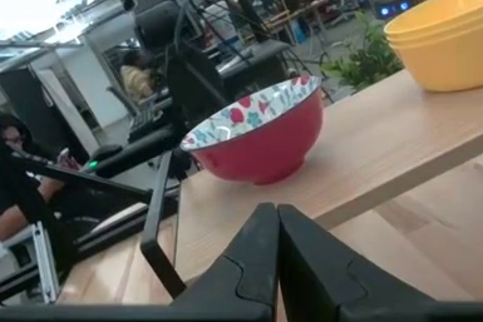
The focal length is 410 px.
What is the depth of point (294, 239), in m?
0.084
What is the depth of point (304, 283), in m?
0.077
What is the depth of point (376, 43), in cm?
69.4
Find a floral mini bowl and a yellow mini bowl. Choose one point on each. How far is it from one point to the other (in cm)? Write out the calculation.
Floral mini bowl: pixel (252, 140), depth ≈ 27.0 cm
Yellow mini bowl: pixel (464, 24), depth ≈ 27.4 cm
Offset across the image ≈ 16.4 cm
Depth offset = 27.4 - 27.0 = 0.4 cm
Distance = √(offset across the image² + depth offset²) = √(16.4² + 0.4²) = 16.4 cm
